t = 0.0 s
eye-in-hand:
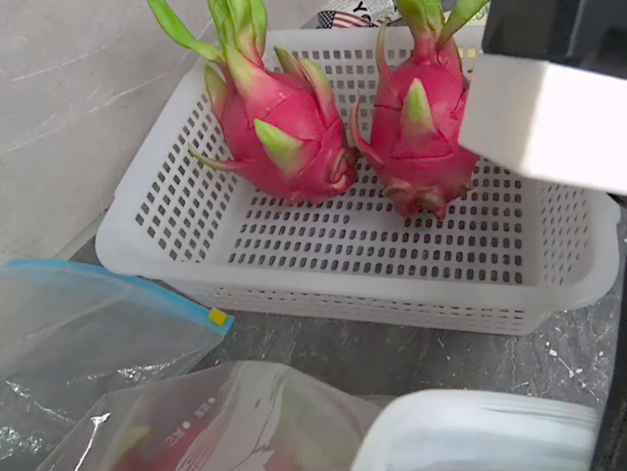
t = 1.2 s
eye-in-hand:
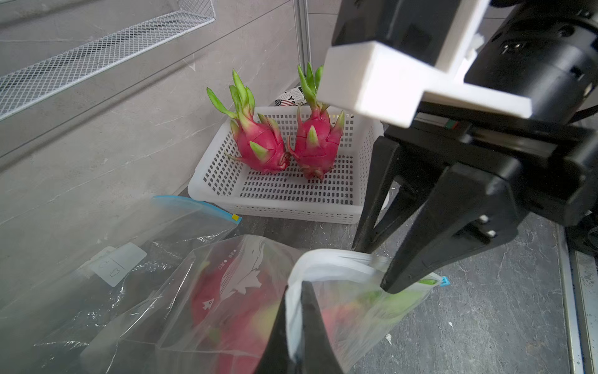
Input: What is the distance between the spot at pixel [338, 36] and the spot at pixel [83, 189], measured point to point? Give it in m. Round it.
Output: ~0.53 meters.
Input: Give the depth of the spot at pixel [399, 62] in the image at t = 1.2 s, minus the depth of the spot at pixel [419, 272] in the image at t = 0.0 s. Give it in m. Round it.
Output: -0.38 meters.
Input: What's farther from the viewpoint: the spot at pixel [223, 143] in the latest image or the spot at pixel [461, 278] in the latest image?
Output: The spot at pixel [223, 143] in the latest image.
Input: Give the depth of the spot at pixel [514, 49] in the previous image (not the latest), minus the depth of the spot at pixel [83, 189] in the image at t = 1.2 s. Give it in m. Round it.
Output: -0.29 meters.
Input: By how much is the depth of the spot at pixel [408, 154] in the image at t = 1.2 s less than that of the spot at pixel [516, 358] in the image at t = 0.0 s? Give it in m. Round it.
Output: 0.25 meters.
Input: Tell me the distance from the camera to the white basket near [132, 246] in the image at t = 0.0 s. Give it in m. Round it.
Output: ~0.41 meters.
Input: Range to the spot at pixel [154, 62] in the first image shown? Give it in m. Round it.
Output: ~0.60 meters.
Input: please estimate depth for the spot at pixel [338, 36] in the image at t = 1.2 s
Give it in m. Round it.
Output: ~0.08 meters.
